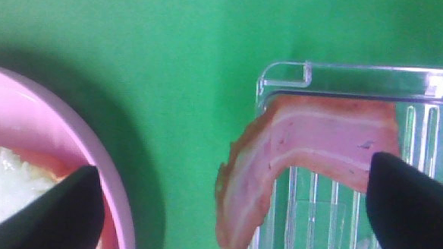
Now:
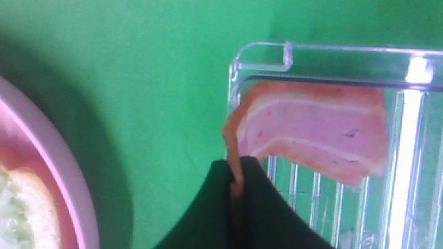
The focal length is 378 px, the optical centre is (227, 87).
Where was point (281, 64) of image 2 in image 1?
[302, 80]
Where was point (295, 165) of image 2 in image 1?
[315, 174]
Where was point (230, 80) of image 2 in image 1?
[257, 94]
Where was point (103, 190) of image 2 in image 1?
[137, 197]
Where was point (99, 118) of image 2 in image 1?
[136, 130]
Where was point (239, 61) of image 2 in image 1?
[264, 78]
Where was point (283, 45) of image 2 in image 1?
[303, 64]
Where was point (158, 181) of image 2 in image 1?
[188, 189]
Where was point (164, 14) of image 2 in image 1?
[196, 38]
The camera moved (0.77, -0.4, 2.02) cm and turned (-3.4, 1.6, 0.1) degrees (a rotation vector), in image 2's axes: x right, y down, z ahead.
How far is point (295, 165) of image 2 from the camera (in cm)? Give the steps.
Match in image 1: (315, 174)
Lens distortion: small
With the camera's turn undone = (315, 174) rotated by (3.4, -1.6, -0.1) degrees = (303, 150)
Disparity in y = 150 − 165 = -15 px
Pixels from centre = 150 − 87 = 63 px
Depth = (focal length × move down − pixels from centre × move ahead) ÷ disparity = (378 × (-0.4) − 63 × 2.02) ÷ (-15) = (-151.2 − 127.26) ÷ (-15) = -278.46 ÷ (-15) = 18.6 cm
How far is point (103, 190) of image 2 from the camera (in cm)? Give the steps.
Match in image 1: (137, 197)
Lens distortion: small
With the camera's turn undone = (137, 197) rotated by (3.4, -1.6, -0.1) degrees = (127, 174)
Disparity in x = 127 − 103 = 24 px
Pixels from centre = 127 − 227 = -100 px
Depth = (focal length × move right − pixels from centre × move ahead) ÷ disparity = (378 × 0.77 − (-100) × 2.02) ÷ 24 = (291.06 − (-202)) ÷ 24 = 493.06 ÷ 24 = 20.5 cm
